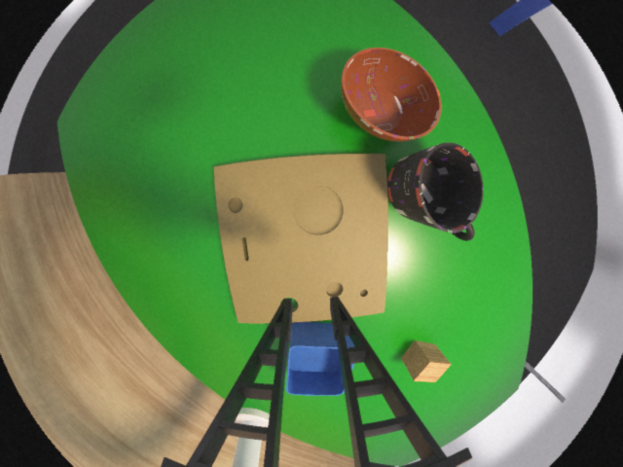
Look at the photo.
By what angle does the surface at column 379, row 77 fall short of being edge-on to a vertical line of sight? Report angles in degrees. 33
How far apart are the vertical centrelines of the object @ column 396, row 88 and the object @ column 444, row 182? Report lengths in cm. 10.7
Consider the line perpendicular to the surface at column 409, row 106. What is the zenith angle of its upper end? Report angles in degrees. 55
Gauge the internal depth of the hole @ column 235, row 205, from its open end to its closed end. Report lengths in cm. 0.6
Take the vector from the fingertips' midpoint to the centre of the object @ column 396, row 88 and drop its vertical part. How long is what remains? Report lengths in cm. 19.8
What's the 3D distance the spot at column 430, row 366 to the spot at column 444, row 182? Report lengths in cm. 25.4
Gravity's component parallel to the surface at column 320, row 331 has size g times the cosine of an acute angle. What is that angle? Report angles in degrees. 0
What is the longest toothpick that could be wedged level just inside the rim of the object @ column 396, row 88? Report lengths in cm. 10.1
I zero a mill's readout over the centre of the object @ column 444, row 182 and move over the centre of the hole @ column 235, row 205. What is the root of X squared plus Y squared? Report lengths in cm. 21.3
